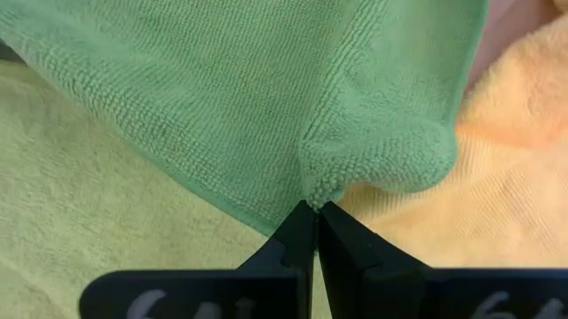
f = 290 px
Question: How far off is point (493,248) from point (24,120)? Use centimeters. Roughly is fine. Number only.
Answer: 25

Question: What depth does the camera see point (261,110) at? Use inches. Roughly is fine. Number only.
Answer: 5

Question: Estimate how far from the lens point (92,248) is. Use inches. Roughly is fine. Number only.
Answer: 6

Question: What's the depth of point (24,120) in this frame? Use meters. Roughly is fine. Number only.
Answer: 0.13

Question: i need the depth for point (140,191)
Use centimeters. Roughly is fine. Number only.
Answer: 14

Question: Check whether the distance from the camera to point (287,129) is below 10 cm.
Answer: no

